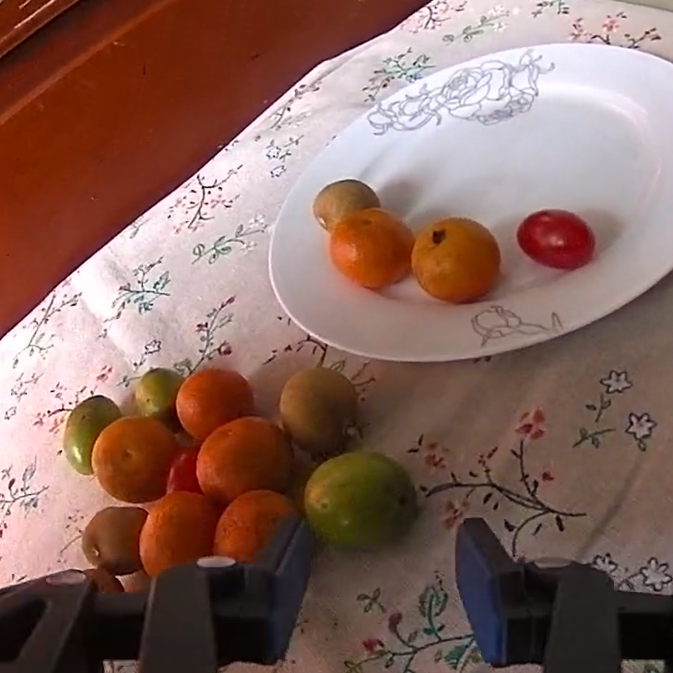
1. To move the red tomato @ (551,235) onto the spot of the green fruit @ (362,493) by the shortest path, which way does it go in the image, left or right?
(1) left (2) right
1
2. Taking the top-left corner as the origin, which would have the maximum y pixel coordinate, the green fruit @ (362,493) or the red tomato @ (551,235)?
(1) the green fruit (2) the red tomato
1
3. Suppose the image is mirrored across its horizontal midline. Is the white plate @ (613,135) then right or left of centre?
(1) right (2) left
1
4. In a Ken Burns effect going from the green fruit @ (362,493) to the red tomato @ (551,235), does the view drift left or right?
(1) left (2) right
2
5. Calling sorted(objects, key=lambda o: o.y) on pixel coordinates with y pointing down, which is last, the red tomato @ (551,235) or the green fruit @ (362,493)?
(1) the green fruit (2) the red tomato
1
